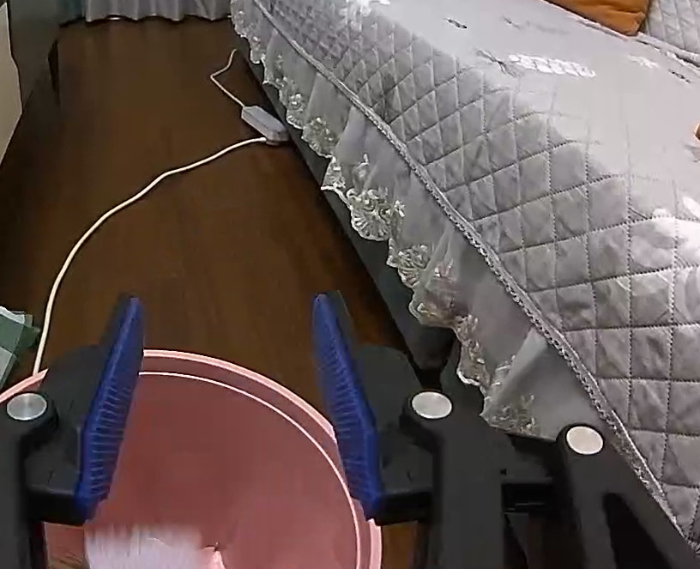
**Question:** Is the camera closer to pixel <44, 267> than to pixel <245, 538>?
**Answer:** nope

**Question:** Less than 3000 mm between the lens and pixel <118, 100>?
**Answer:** yep

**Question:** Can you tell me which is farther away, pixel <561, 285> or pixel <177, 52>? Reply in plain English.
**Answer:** It would be pixel <177, 52>.

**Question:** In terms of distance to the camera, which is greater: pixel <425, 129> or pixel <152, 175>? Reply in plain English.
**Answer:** Pixel <152, 175>, it's more distant.

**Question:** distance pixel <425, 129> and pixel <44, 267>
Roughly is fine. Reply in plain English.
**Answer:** Roughly 603 mm.

